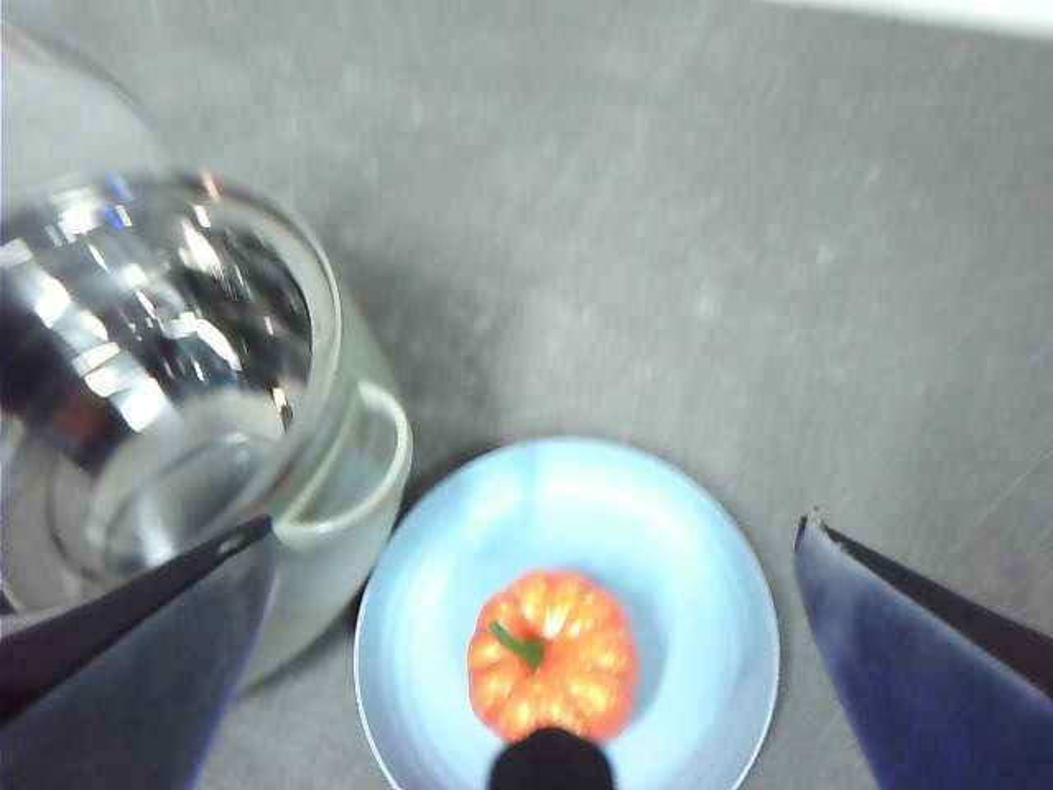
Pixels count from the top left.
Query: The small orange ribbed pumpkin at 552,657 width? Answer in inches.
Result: 3 inches.
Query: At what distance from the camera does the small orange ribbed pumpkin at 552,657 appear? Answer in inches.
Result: 12 inches.
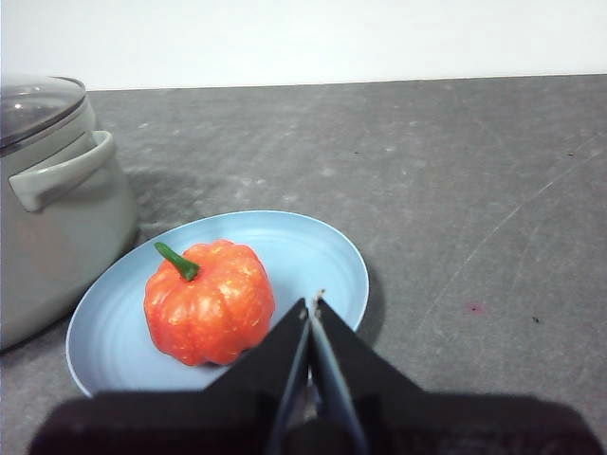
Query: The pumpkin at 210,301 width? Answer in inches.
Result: 3 inches.
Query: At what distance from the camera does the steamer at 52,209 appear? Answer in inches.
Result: 11 inches.
